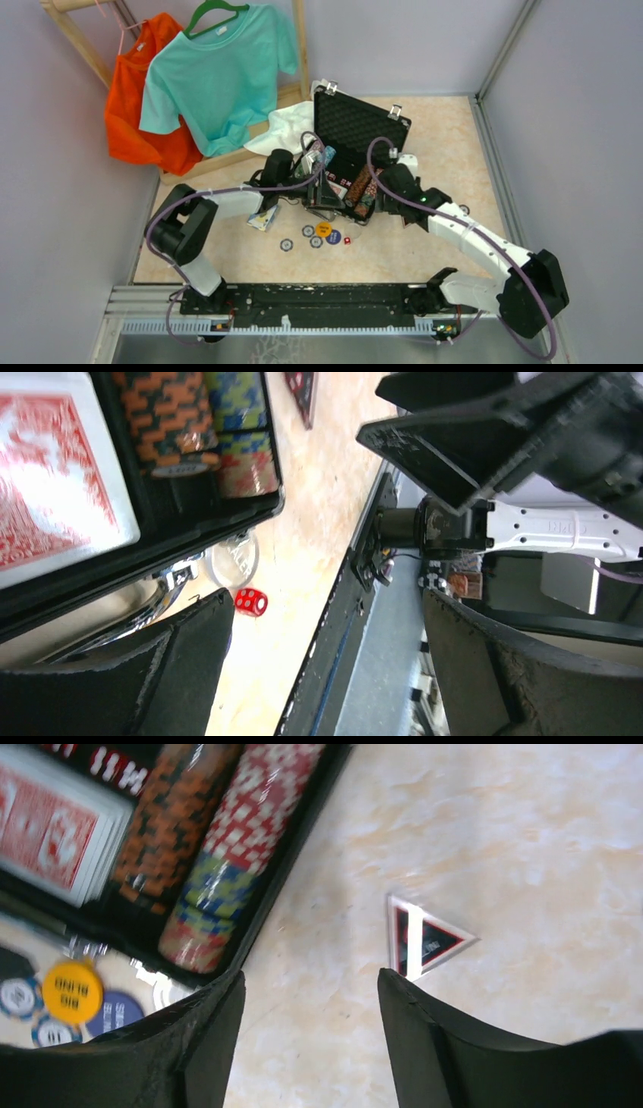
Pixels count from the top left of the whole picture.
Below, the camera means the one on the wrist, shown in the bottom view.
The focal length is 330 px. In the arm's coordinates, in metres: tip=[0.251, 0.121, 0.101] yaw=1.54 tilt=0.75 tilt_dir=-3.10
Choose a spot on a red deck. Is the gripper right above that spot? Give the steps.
Red deck: pixel (49, 827)
Going straight down, the gripper lands at: (323, 942)
Error right in the picture ≈ -0.170 m
Error up in the picture ≈ 0.076 m
Picture right, in the arm's axes = (cos(yaw), sin(yaw)) = (cos(1.54), sin(1.54)) = (0.031, 1.000)
Picture up, in the arm's axes = (-sin(yaw), cos(yaw)) = (-1.000, 0.031)
Move = error right × picture right + error up × picture up = -0.170 × (0.031, 1.000) + 0.076 × (-1.000, 0.031) = (-0.081, -0.168) m
Goal = tip + move = (0.251, 0.121) + (-0.081, -0.168) = (0.170, -0.047) m
Distance to move = √((-0.081)² + (-0.168)²) = 0.187 m
Lined up (within 0.02 m)? 0.187 ≥ 0.02, so no
